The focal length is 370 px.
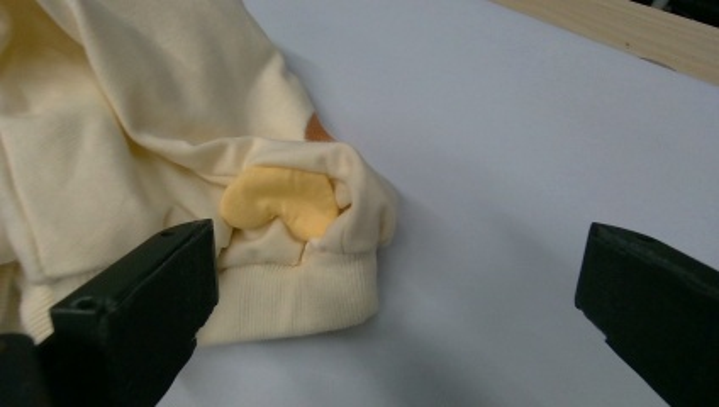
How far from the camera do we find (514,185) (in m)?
0.18

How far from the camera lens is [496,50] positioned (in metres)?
0.23

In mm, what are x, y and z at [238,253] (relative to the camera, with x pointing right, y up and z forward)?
(-47, -20, 144)

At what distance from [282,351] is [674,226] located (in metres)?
0.17

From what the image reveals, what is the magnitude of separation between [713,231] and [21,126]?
0.26 m

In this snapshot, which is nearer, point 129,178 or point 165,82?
point 129,178

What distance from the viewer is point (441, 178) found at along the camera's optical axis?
18.2cm

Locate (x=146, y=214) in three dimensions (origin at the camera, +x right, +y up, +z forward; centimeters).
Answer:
(-6.7, -0.4, 11.5)

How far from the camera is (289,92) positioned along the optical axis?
191mm

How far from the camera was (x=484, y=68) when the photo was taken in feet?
0.73

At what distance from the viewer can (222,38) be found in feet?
0.55

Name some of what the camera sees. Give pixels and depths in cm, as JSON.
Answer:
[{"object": "garment", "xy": [170, 170], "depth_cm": 13.7}]

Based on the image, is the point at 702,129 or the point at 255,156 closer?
the point at 255,156

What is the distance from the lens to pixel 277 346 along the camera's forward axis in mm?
145

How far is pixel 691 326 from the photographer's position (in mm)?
63

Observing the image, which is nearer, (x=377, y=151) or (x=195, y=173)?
(x=195, y=173)

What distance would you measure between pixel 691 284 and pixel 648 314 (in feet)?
0.04

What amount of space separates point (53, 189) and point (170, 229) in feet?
0.17
